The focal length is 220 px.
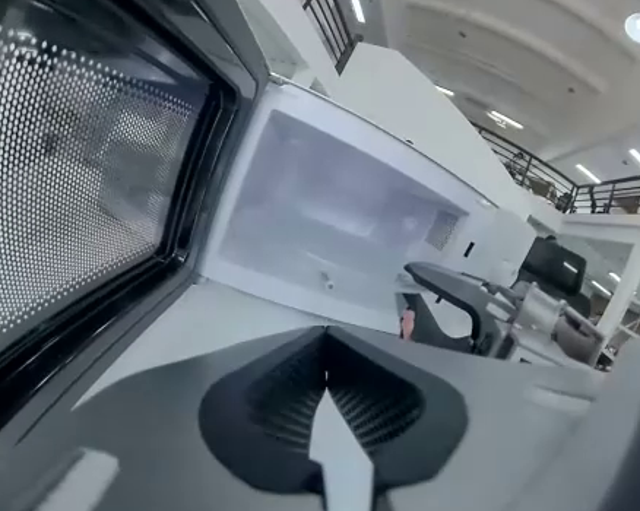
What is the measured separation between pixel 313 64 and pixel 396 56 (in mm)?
1326

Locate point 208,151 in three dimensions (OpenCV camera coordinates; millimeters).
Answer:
(-93, -83, 158)

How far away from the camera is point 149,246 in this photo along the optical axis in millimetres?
165

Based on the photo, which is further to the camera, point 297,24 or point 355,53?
point 355,53

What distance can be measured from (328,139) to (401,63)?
12.219 ft

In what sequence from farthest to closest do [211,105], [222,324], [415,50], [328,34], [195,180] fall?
[415,50]
[328,34]
[222,324]
[195,180]
[211,105]

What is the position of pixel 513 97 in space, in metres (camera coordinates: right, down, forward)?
(4.385, -3.429, 3.151)

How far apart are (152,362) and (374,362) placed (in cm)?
21.3

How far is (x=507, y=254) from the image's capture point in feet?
0.87

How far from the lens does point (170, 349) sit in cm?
19.9

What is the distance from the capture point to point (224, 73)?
100 millimetres

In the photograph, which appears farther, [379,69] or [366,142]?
[379,69]

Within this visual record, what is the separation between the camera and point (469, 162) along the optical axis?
2481 mm

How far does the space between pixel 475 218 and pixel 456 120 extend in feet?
10.64

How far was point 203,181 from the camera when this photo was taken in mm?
174

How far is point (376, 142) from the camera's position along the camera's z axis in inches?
8.03

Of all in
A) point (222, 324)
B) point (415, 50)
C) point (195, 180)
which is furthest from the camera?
point (415, 50)

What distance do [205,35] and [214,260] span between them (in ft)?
0.83

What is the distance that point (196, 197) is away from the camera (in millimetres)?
180

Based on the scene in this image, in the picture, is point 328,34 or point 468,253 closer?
point 468,253

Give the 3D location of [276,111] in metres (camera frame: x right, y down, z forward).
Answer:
(-0.044, -0.139, 0.186)

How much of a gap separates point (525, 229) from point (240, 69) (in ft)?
1.28

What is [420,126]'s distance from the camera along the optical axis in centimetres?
251.8
